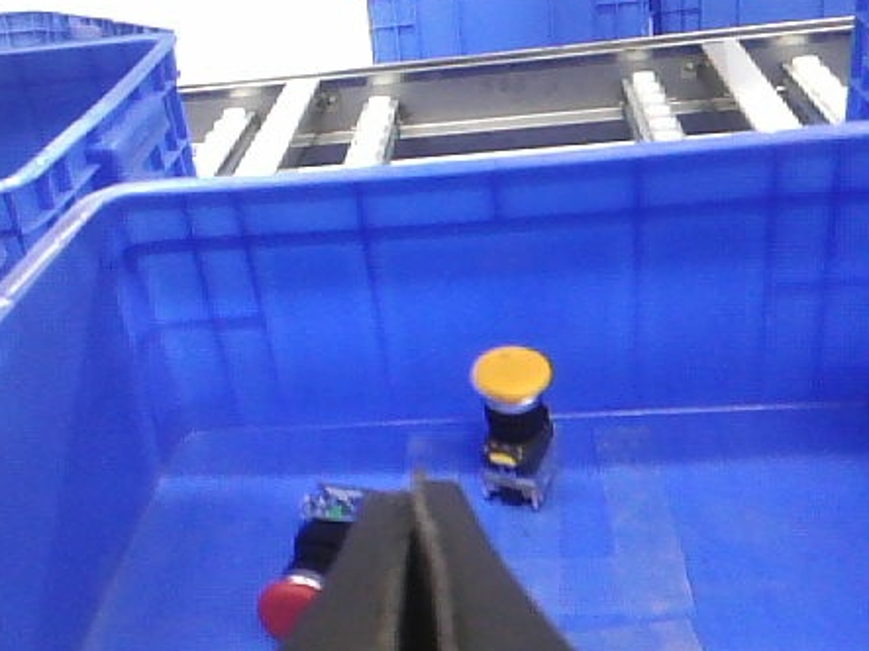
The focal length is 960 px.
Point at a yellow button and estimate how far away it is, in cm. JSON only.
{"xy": [511, 375], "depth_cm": 46.6}
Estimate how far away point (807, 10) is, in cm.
174.8
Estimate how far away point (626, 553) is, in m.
0.463
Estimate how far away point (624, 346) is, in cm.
52.4
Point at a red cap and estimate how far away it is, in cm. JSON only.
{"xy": [285, 600], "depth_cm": 42.9}
